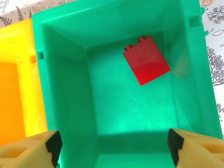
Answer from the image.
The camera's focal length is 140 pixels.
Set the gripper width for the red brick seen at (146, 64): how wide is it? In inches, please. It's about 1.2 inches across.
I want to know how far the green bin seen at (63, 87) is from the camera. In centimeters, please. Its depth is about 11.8 centimeters.
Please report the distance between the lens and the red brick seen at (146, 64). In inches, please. That's 5.2 inches.
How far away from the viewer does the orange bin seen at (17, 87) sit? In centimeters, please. The depth is 20.4 centimeters.
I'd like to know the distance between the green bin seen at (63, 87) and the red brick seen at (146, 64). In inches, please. They're about 3.1 inches apart.
